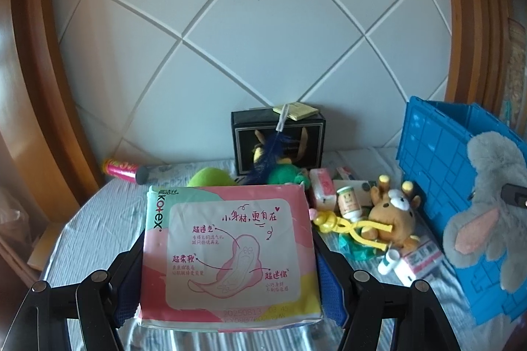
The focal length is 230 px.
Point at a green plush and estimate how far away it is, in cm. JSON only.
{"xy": [283, 174], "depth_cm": 56.8}
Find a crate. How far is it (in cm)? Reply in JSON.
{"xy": [425, 142], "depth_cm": 40.0}
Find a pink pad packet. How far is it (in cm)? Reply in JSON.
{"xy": [230, 259], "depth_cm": 8.8}
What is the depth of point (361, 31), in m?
0.564
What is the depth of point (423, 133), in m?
0.401
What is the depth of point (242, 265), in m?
0.087
